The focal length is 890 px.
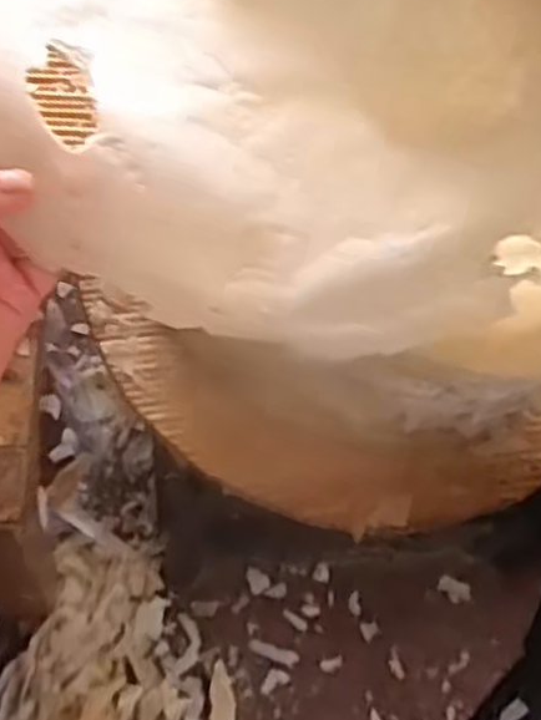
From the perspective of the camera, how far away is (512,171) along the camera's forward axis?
338mm

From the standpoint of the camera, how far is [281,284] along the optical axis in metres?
0.350

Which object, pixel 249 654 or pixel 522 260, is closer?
pixel 522 260

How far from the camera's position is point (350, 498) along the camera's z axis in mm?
643

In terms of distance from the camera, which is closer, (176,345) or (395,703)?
(176,345)

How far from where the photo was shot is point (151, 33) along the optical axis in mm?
385

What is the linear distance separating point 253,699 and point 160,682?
0.084m

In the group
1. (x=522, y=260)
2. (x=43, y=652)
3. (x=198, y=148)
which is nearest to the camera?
(x=198, y=148)

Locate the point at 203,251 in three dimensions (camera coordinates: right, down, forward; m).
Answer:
(-0.026, -0.043, 0.346)

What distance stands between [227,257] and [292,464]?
12.70 inches

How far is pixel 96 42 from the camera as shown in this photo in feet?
1.210

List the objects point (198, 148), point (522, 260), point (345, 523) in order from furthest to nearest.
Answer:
point (345, 523) > point (522, 260) > point (198, 148)

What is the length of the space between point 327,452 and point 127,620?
1.059 ft

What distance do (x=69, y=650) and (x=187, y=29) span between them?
0.632 metres

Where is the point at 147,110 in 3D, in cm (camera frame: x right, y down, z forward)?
(-5.2, -10.5, 35.9)

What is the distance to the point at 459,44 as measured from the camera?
345 millimetres

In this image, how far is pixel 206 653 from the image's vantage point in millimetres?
868

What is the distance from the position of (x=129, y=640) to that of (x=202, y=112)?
61.2 centimetres

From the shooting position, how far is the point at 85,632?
0.857m

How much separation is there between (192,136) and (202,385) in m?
0.326

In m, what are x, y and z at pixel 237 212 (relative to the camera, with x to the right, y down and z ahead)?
(-0.013, -0.060, 0.355)

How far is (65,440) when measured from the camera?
0.916m

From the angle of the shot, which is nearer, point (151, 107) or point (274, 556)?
point (151, 107)
